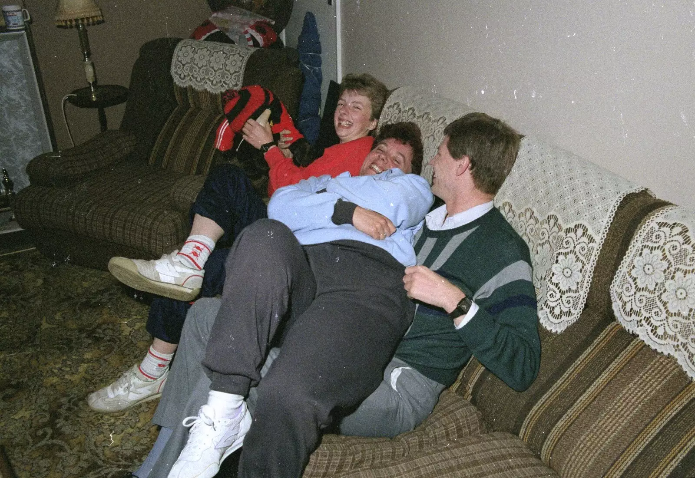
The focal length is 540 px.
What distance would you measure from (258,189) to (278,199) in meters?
0.97

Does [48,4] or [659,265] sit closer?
[659,265]

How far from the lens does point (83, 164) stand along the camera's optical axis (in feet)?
9.13

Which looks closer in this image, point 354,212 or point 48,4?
point 354,212

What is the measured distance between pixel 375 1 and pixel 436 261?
1.82 metres

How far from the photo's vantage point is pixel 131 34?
3.91 metres

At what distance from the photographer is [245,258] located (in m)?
1.30

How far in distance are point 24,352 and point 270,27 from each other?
8.82ft

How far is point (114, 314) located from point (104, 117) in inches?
71.0

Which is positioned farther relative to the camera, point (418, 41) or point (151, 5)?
point (151, 5)

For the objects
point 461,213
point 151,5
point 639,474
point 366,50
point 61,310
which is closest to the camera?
point 639,474

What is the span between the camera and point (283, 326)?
1469mm

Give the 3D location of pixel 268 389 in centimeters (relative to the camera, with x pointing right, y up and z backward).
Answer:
(-17, -33, -119)

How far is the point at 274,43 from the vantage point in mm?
3793

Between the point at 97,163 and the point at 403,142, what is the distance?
5.90ft

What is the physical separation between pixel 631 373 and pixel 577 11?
1.04 metres

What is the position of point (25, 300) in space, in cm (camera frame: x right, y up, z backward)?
(-151, -29, -253)

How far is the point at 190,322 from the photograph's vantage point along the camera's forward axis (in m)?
1.50

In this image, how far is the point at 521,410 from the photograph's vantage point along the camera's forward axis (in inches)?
54.7

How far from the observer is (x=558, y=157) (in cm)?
153

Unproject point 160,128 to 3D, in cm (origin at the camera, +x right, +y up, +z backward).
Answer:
(-105, 63, -305)

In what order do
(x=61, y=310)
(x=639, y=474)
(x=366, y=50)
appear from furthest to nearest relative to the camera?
(x=366, y=50) > (x=61, y=310) > (x=639, y=474)

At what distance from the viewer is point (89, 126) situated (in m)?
4.01
